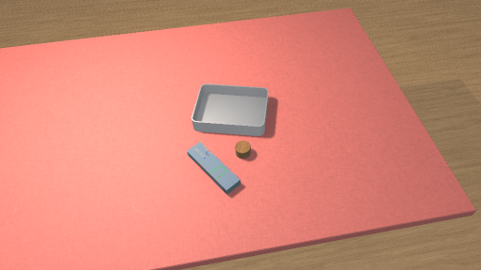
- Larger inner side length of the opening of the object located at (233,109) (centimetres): 19.9cm
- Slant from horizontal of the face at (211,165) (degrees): 0 deg
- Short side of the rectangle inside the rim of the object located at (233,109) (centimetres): 14.7cm
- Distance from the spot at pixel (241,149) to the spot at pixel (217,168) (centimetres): 8.3cm
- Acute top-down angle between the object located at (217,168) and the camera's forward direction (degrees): 38 deg
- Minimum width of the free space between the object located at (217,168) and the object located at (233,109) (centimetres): 5.2cm
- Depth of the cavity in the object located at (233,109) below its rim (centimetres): 3.9cm
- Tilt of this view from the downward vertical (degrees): 39 deg
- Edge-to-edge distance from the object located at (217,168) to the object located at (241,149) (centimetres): 4.9cm
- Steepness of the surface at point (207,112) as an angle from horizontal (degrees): 0 deg
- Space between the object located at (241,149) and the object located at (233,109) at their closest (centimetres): 4.1cm
